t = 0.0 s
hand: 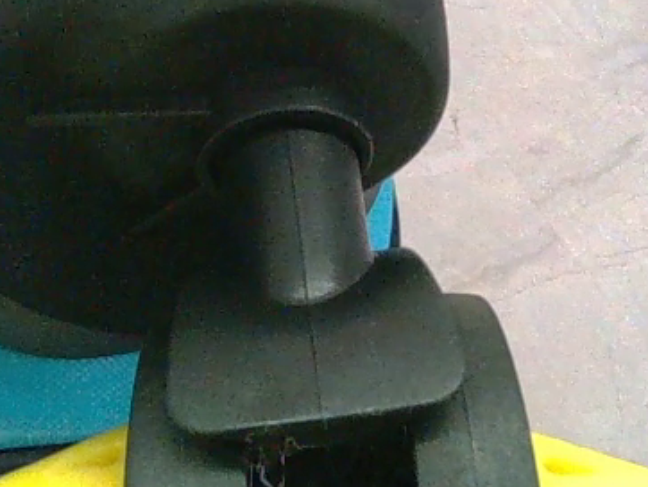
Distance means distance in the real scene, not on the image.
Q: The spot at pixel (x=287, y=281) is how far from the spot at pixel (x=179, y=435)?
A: Around 0.018 metres
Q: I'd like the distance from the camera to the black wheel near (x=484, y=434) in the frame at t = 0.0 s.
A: Around 0.069 metres
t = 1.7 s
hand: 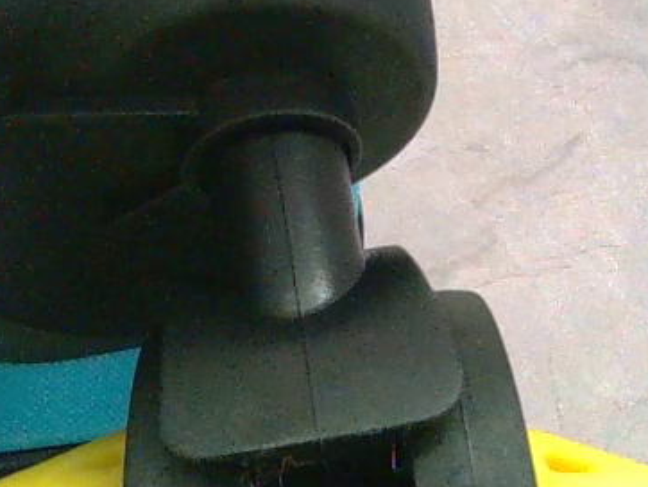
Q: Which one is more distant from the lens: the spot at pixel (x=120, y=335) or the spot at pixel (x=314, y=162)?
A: The spot at pixel (x=120, y=335)
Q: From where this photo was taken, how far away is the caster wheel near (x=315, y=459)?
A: Around 0.066 metres
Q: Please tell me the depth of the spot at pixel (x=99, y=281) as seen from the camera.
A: Around 0.095 metres
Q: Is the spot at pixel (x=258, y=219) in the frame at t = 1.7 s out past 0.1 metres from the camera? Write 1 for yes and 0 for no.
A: 0
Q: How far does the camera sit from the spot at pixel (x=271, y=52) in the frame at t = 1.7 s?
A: Around 0.070 metres
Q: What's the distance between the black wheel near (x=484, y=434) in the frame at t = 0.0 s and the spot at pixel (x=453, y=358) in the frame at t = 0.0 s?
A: Around 0.008 metres
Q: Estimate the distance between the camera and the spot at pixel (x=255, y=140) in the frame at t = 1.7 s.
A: Around 0.072 metres
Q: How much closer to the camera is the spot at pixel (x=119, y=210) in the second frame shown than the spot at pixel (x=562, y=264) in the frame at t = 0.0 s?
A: 0.309 metres
